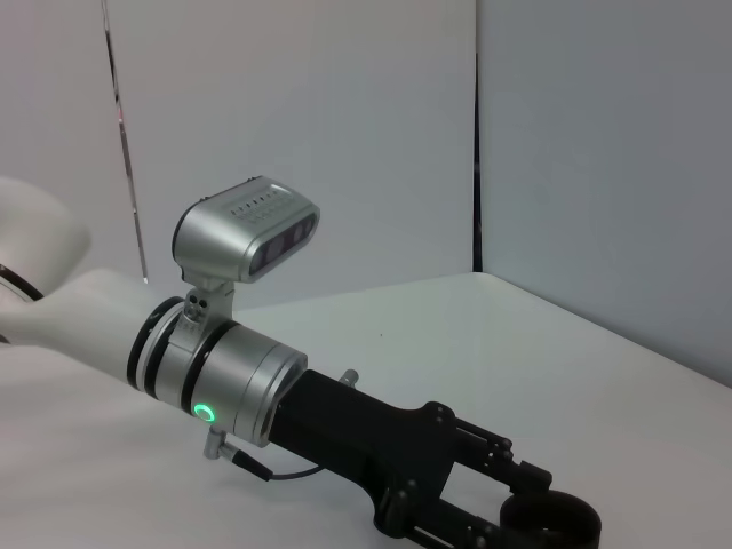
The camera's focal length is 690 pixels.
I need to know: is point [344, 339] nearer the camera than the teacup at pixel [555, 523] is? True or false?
False.
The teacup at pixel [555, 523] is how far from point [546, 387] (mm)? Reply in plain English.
~217 mm
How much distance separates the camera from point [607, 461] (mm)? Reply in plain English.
Point [607, 461] sits about 469 mm away.
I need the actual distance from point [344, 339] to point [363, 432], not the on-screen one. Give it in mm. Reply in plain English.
Approximately 343 mm.
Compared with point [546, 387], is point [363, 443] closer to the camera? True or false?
True.
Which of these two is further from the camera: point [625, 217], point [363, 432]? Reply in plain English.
Point [625, 217] is deeper.
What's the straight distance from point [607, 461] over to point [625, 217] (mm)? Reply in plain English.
roughly 272 mm
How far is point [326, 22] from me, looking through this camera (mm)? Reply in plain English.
About 740 mm.
